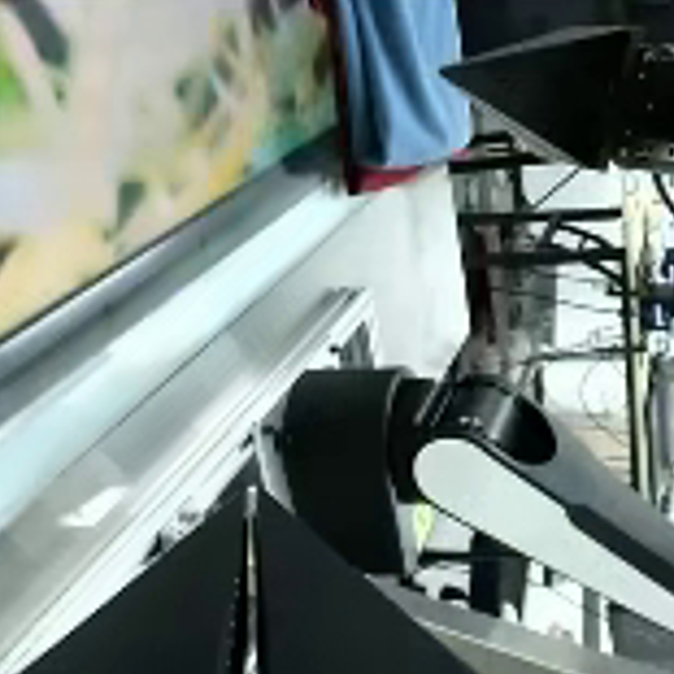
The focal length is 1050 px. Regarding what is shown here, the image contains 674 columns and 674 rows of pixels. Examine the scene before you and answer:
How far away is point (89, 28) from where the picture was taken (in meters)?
0.565

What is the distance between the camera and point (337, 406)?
69.7 centimetres

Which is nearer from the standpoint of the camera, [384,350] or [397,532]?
[397,532]

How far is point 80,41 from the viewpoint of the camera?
0.557 meters

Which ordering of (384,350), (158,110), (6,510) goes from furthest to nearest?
(384,350)
(158,110)
(6,510)

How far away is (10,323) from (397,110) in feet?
1.453

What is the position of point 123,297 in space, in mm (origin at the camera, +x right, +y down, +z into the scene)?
(-118, -22, 576)

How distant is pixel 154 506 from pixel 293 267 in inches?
10.22

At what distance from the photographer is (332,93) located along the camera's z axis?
88.4 cm

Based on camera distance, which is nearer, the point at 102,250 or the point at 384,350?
the point at 102,250

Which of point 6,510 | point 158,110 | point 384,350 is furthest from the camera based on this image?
point 384,350

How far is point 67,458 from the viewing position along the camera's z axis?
50.0cm

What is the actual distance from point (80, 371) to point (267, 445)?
183 millimetres

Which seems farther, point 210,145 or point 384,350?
point 384,350

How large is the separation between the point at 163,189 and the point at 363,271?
309mm

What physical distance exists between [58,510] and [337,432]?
24.1cm

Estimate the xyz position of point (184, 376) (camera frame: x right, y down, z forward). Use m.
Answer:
(-0.090, 0.023, 0.612)

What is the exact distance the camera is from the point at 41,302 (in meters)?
0.514

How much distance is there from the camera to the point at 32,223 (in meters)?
0.512

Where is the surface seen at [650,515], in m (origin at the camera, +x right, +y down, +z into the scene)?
(0.198, 0.114, 0.681)

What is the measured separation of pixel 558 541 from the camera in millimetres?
670

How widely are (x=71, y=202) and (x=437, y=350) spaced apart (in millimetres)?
626

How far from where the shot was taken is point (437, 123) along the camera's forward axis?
86.4cm
